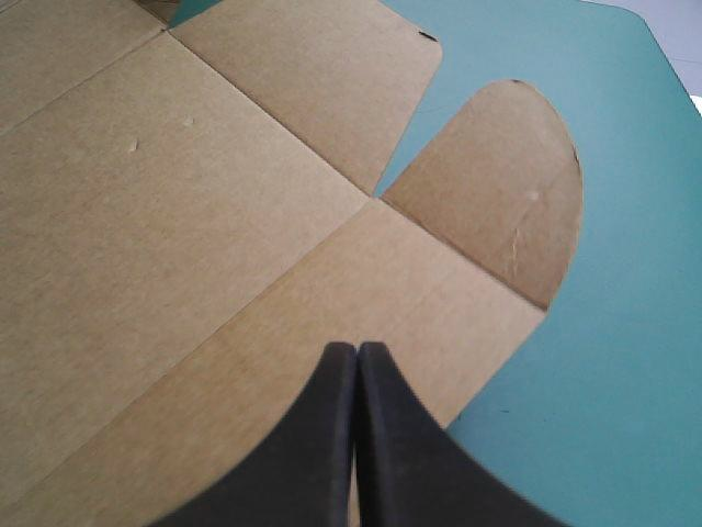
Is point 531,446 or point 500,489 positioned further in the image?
point 531,446

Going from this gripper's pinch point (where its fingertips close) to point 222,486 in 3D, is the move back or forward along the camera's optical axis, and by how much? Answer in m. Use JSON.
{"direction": "back", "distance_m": 0.056}

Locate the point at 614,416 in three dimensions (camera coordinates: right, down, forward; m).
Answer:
(0.144, 0.097, 0.297)

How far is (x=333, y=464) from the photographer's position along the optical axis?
2.89 inches

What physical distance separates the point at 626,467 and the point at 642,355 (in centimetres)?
7.6

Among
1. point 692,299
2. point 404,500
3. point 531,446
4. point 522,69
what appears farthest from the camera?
point 522,69

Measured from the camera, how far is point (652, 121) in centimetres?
51.0

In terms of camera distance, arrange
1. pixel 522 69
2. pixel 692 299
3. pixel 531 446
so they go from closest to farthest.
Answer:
pixel 531 446, pixel 692 299, pixel 522 69

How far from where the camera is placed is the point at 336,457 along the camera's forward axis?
0.076m

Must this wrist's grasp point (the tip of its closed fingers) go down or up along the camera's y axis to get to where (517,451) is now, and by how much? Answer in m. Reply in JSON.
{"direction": "down", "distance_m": 0.076}

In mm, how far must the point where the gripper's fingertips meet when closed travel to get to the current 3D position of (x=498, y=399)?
198

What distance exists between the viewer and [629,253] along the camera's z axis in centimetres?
38.7

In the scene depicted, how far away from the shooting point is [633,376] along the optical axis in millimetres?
317

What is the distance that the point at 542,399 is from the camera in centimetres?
29.9

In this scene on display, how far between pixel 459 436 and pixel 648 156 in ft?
1.072

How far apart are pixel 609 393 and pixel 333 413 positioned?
0.888ft

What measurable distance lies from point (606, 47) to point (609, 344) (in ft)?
1.334

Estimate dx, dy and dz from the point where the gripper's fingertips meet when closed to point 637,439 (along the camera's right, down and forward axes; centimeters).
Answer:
(15.1, 7.5, 16.7)

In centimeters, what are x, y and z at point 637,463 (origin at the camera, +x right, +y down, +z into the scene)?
(14.8, 11.6, 28.1)

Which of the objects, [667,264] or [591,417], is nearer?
[591,417]

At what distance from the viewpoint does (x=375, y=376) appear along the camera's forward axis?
10.1cm

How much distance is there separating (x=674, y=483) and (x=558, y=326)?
0.098 metres

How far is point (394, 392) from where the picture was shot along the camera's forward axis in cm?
9.5

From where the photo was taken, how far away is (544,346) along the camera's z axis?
32.2cm

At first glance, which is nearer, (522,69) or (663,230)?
(663,230)

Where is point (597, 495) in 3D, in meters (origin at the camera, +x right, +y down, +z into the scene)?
(0.120, 0.126, 0.267)

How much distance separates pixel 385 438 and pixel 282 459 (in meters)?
0.016
